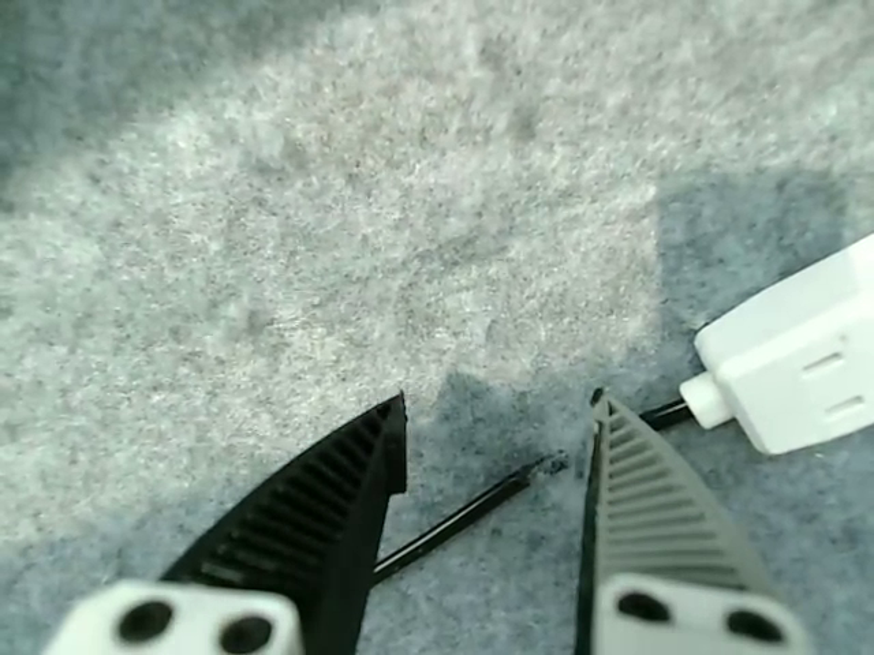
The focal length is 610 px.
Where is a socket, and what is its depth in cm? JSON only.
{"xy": [799, 360], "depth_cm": 11.9}
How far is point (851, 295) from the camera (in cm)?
11.5
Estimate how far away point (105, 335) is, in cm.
14.0
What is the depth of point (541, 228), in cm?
12.9
